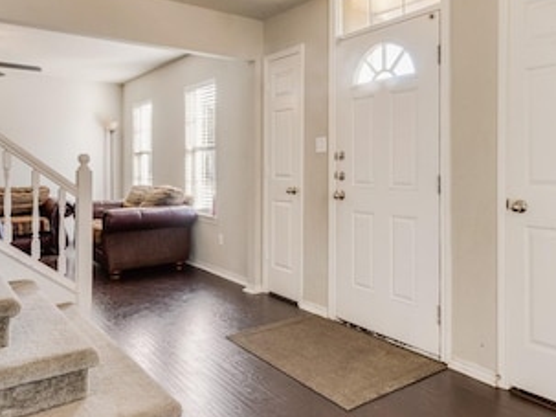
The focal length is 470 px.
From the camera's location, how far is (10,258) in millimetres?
3096

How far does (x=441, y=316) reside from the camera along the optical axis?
9.06 ft

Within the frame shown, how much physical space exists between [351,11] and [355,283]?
1.96m

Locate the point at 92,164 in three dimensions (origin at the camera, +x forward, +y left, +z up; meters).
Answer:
(8.26, 3.09, 0.78)

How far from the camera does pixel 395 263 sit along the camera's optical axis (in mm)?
3042

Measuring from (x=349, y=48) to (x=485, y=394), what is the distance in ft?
7.53

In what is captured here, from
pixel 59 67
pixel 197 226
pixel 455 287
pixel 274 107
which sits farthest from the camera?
pixel 59 67

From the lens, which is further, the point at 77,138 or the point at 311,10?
the point at 77,138

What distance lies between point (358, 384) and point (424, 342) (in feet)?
1.91

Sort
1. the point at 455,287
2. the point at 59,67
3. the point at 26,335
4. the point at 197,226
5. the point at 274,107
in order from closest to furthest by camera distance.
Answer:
the point at 26,335 → the point at 455,287 → the point at 274,107 → the point at 197,226 → the point at 59,67

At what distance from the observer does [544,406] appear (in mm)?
2253

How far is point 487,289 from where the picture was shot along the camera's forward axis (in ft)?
8.22

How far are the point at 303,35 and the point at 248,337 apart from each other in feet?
7.49

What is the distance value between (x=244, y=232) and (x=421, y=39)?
2593 millimetres

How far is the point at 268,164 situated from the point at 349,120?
110 cm

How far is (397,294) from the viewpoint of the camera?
305cm

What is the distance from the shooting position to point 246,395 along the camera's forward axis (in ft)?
8.11

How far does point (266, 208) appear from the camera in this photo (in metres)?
4.25

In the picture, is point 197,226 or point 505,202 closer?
point 505,202

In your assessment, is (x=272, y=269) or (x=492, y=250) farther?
(x=272, y=269)

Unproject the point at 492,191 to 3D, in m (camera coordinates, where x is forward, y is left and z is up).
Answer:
(2.42, -1.14, 0.09)

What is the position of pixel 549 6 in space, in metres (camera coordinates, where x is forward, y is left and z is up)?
(2.09, -1.30, 0.97)

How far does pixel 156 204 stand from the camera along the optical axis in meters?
5.64
